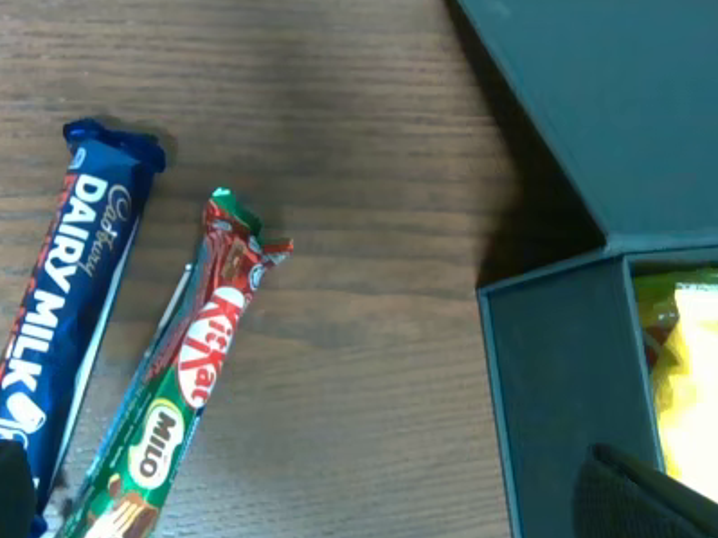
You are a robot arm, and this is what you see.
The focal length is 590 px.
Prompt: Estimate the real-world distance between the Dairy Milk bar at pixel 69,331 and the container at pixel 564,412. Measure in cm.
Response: About 16.9 cm.

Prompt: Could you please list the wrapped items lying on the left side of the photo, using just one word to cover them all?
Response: Chocolates

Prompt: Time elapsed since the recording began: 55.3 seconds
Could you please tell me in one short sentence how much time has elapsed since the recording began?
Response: 55.3 seconds have elapsed since the recording began.

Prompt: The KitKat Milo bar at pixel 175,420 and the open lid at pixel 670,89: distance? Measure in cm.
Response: About 21.8 cm.

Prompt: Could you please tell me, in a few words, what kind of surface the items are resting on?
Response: A brown wood-grain surface

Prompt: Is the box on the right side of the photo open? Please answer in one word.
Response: Yes

